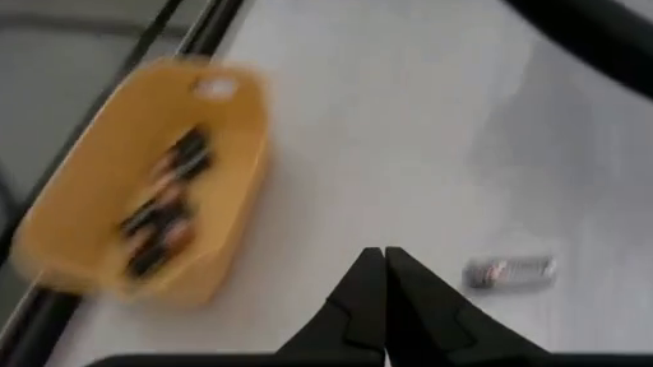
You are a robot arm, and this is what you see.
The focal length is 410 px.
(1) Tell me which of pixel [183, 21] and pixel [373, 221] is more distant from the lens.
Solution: pixel [183, 21]
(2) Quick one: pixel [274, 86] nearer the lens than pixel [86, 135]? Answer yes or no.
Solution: no
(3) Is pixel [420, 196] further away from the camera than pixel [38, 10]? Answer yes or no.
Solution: no
